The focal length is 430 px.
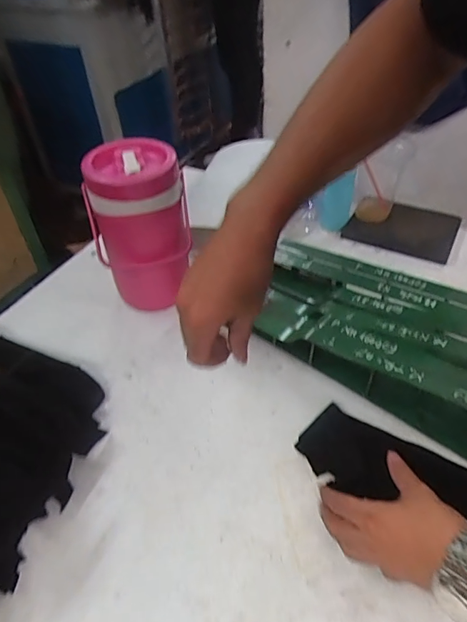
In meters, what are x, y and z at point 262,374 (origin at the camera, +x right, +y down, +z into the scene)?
(0.043, 0.095, 0.634)

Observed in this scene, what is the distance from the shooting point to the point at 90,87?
2.15 m

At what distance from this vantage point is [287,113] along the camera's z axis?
1.02 m

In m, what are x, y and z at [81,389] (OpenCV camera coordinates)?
(-0.211, 0.108, 0.593)

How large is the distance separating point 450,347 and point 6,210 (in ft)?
5.26

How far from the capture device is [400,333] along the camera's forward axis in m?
0.58

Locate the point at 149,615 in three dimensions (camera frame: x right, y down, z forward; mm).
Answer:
(-84, 305, 428)

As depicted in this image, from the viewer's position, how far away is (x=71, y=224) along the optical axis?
6.665 feet

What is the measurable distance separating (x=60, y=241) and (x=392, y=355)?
1.79 metres

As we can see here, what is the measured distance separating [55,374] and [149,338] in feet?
0.52

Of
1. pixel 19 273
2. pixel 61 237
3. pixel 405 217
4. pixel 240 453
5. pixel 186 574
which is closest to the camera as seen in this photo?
pixel 186 574

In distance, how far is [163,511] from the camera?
50.1 centimetres

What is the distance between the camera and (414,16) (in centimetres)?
34.0

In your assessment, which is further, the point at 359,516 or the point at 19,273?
the point at 19,273

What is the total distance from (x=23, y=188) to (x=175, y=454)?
5.522 feet

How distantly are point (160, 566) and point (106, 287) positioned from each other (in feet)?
1.60

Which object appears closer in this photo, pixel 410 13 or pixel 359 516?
pixel 410 13

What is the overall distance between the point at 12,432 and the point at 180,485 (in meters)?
0.20

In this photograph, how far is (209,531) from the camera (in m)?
0.48

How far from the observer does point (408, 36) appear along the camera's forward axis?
344 mm

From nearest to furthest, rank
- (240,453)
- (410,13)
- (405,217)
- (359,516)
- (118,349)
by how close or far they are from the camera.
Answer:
(410,13) < (359,516) < (240,453) < (118,349) < (405,217)

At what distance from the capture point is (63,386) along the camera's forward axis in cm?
57.4

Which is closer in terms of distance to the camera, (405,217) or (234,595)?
(234,595)
